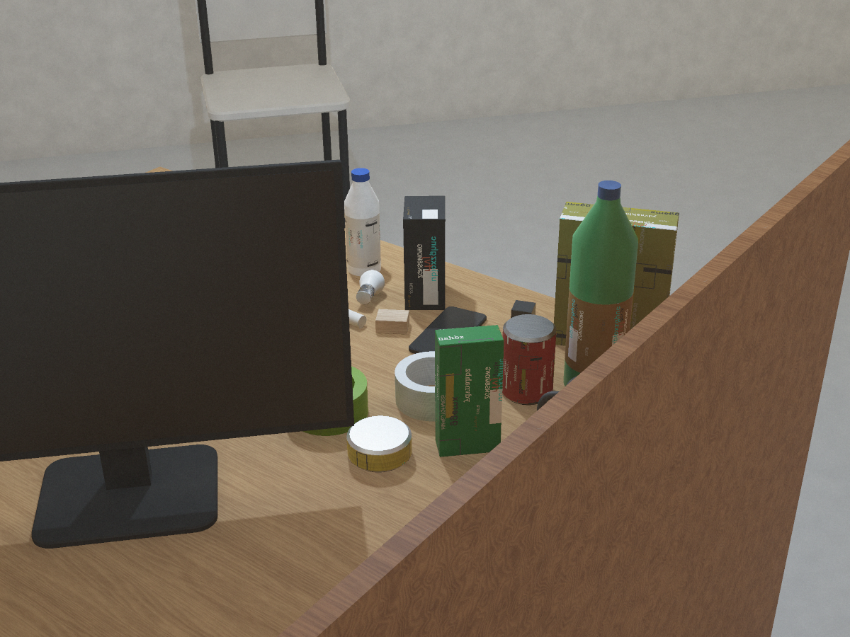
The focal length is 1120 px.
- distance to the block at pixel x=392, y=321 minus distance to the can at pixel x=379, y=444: 30 cm
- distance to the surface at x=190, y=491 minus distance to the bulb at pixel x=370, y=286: -42 cm
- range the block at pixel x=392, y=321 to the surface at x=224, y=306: 48 cm
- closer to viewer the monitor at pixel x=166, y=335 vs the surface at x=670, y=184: the monitor at pixel x=166, y=335
